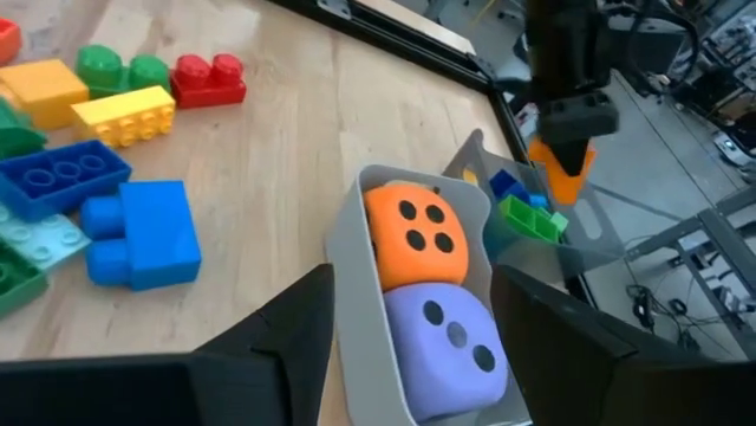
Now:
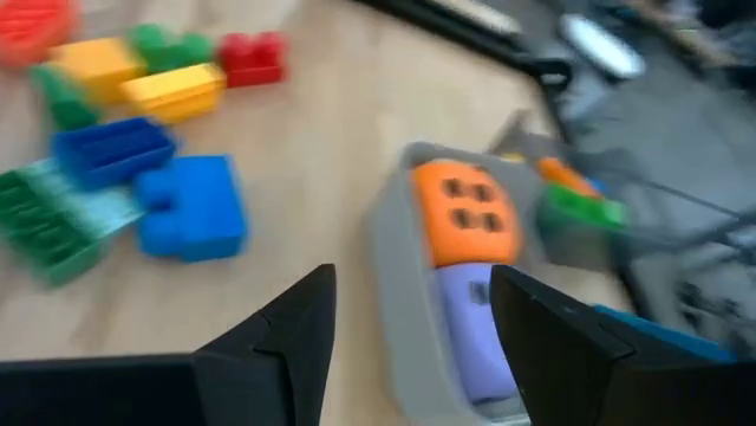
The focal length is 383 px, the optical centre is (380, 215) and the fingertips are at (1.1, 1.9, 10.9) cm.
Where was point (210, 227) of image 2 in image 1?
[164, 254]
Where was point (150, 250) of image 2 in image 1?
[98, 280]
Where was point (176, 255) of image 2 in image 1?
[126, 284]
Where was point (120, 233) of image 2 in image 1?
[64, 263]
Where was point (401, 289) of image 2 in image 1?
[358, 310]
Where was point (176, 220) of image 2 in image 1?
[127, 248]
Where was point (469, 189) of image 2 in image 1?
[422, 211]
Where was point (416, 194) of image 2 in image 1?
[372, 216]
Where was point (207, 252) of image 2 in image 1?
[159, 280]
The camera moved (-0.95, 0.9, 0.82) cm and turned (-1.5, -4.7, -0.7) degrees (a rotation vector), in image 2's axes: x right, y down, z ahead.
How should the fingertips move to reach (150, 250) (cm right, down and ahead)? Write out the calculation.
In image 1: (98, 280)
Lens distortion: small
Without the rotation = (98, 280) rotated by (1.5, 4.7, 0.7) degrees = (144, 263)
Shift in y = 263 - 250 = 13 px
Pixels from centre = 263 - 215 = 48 px
Depth = (focal length * move down - pixels from centre * move ahead) / shift = (383 * 0.9 - 48 * 0.82) / 13 = (344.7 - 39.36) / 13 = 305.34 / 13 = 23.5 cm
Right of the camera ≈ -14.3 cm
Down from the camera ≈ 2.2 cm
From the fingertips = (right, down, depth) - fingertips = (-14.3, 2.2, 23.5) - (1.1, 1.9, 10.9) = (-15.4, 0.3, 12.6) cm
Would closing now pinch that exact spot? no
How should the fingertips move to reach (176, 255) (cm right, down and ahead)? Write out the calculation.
In image 1: (126, 284)
Lens distortion: small, but there's too little parallax to triangulate reliably
Depth ≈ 24.6 cm
Right of the camera = (x - centre x) * depth / focal length = (176 - 380) * 24.6 / 383 = -13.1 cm
Down from the camera = (y - centre y) * depth / focal length = (255 - 215) * 24.6 / 383 = 2.6 cm
From the fingertips = (right, down, depth) - fingertips = (-13.1, 2.6, 24.6) - (1.1, 1.9, 10.9) = (-14.2, 0.7, 13.7) cm
Would closing now pinch that exact spot? no
